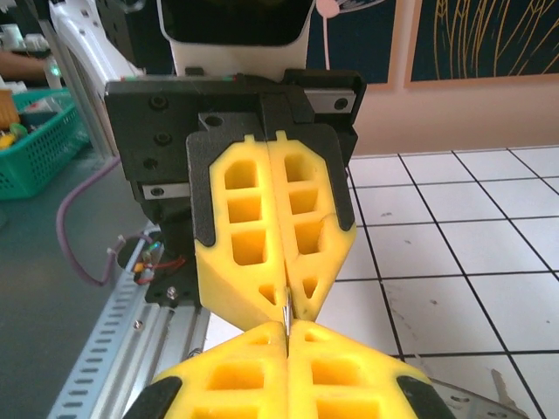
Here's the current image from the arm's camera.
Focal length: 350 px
I want to know how far the spot at pixel (160, 241) is from the camera. In inches, please.
About 19.4 inches

What distance is there between the green basket at (34, 140) and the spot at pixel (168, 211)? In inches, please.
About 14.9 inches

depth check: the spot at pixel (341, 77) beyond the green basket at (34, 140)?
Nope

Report the depth value at the spot at pixel (424, 85). In inches, please.
About 25.5 inches

